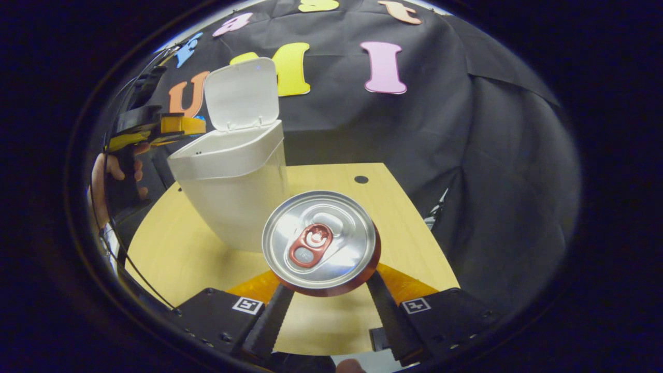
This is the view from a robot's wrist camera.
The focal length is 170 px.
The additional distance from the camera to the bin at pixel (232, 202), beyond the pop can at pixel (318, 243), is 6.1 in.
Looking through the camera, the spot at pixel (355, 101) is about 20.8 in away.
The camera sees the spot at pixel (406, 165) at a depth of 27.7 in.
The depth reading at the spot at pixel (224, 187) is 8.8 in.
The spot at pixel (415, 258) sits 13.1 in from the camera.
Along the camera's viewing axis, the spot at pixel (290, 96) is 20.5 in out.
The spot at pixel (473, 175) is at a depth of 21.3 in.
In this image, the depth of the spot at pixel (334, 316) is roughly 9.0 in.
